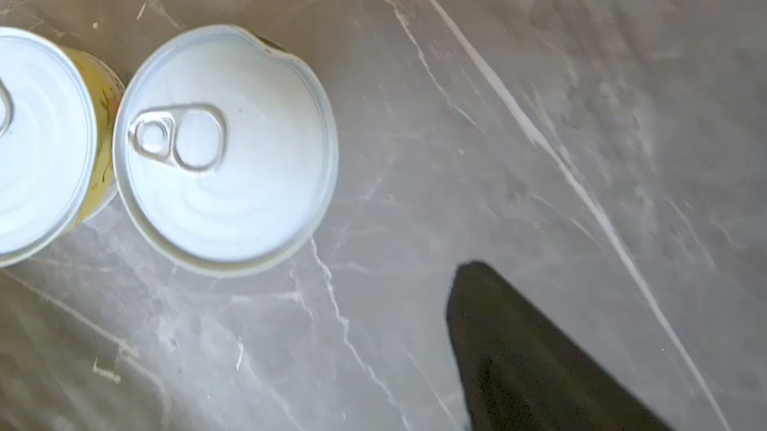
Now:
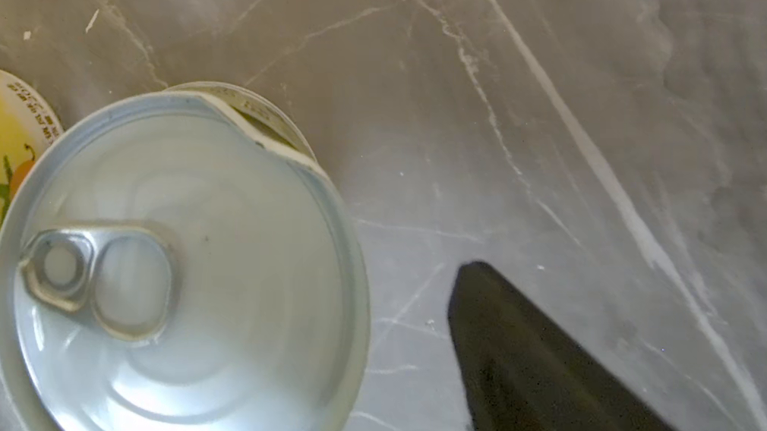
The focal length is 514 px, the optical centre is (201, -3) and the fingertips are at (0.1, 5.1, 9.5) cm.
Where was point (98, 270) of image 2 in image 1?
[176, 136]
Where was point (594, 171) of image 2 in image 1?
[490, 84]
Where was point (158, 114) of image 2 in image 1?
[204, 40]
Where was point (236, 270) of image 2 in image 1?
[259, 126]
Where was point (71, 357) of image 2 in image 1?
[163, 188]
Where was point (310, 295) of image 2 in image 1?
[303, 136]
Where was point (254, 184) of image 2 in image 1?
[266, 75]
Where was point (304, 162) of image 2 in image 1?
[293, 60]
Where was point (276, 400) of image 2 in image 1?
[287, 200]
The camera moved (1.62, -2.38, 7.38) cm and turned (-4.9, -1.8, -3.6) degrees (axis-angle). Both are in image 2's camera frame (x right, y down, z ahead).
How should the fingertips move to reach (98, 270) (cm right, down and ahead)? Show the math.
Match in image 1: (176, 136)
Lens distortion: small
Without the rotation = (176, 136) rotated by (4.9, 1.8, 3.6) degrees = (185, 88)
Disparity in y = 88 - 270 = -182 px
Pixels from centre = 88 - (-3) = 91 px
Depth = (focal length * move down - pixels from centre * move ahead) / disparity = (514 * (-2.38) - 91 * 7.38) / (-182) = (-1223.32 - 671.58) / (-182) = -1894.9 / (-182) = 10.4 cm
Right of the camera ~ -2.1 cm
Down from the camera ~ 5.2 cm
Offset = (right, down, depth) - fingertips = (-2.1, 5.2, 10.4) - (0.1, 5.1, 9.5) = (-2.2, 0.1, 0.9) cm
Between the fingers? maybe
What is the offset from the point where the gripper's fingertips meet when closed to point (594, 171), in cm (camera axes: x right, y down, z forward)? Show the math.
Match in image 1: (490, 84)
Lens distortion: small
Without the rotation = (490, 84) rotated by (4.9, 1.8, 3.6) degrees = (503, 59)
Disparity in y = 59 - 171 = -112 px
Pixels from centre = 59 - (-3) = 62 px
Depth = (focal length * move down - pixels from centre * move ahead) / disparity = (514 * (-2.38) - 62 * 7.38) / (-112) = (-1223.32 - 457.56) / (-112) = -1680.88 / (-112) = 15.0 cm
Right of the camera ~ 11.4 cm
Down from the camera ~ 4.8 cm
Offset = (right, down, depth) - fingertips = (11.4, 4.8, 15.0) - (0.1, 5.1, 9.5) = (11.3, -0.3, 5.5) cm
Between the fingers? no
